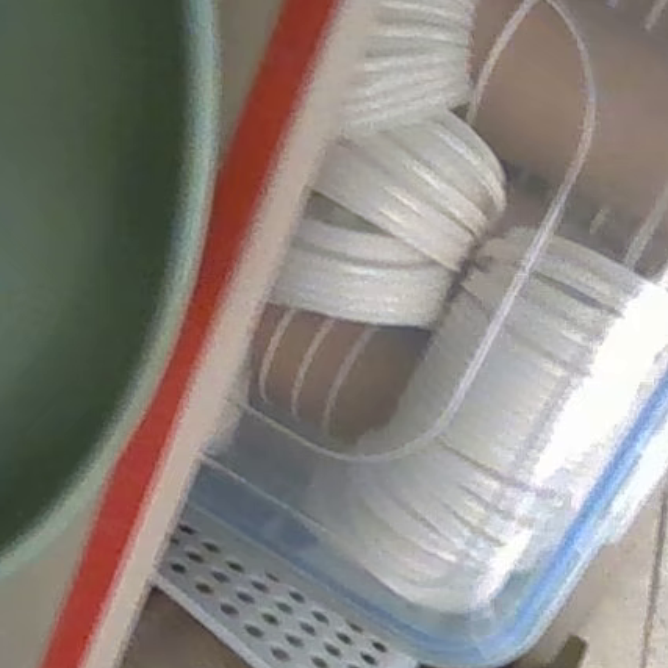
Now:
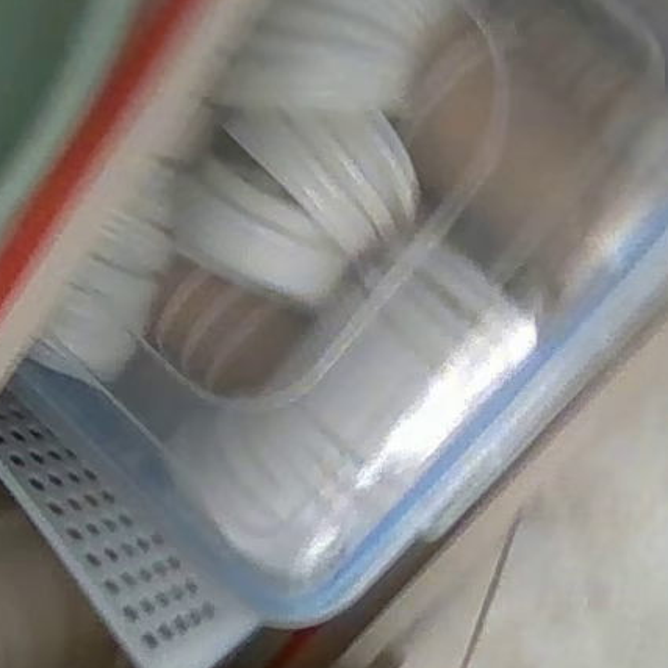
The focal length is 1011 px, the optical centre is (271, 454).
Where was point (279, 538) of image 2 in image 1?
[450, 582]
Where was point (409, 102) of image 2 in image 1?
[473, 85]
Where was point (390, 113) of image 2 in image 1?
[458, 108]
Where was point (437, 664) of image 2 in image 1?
[619, 631]
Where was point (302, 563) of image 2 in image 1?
[482, 601]
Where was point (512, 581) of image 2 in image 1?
out of view
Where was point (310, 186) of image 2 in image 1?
[388, 207]
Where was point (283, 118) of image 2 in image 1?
[346, 143]
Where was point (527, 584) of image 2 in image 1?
out of view
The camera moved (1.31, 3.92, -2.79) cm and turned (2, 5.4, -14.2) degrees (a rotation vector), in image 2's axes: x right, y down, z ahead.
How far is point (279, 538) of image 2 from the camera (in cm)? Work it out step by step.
In image 1: (450, 582)
Lens distortion: small
Without the rotation = (450, 582) rotated by (-2, -5.4, 14.2) degrees = (314, 644)
Parallax in y = 644 - 538 = 106 px
Pixels from centre = 644 - 454 = 190 px
Depth = (focal length · move down - pixels from centre · move ahead) / parallax = (1011 · 3.92 - 190 · (-2.79)) / 106 = (3963.12 - (-530.1)) / 106 = 4493.22 / 106 = 42.4 cm
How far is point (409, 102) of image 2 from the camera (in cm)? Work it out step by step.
In image 1: (473, 85)
Lens distortion: small
Without the rotation = (473, 85) rotated by (-2, -5.4, 14.2) degrees = (452, 178)
Parallax in y = 178 - 102 = 76 px
Pixels from centre = 178 - 454 = -276 px
Depth = (focal length · move down - pixels from centre · move ahead) / parallax = (1011 · 3.92 - (-276) · (-2.79)) / 76 = (3963.12 - 770.04) / 76 = 3193.08 / 76 = 42.0 cm
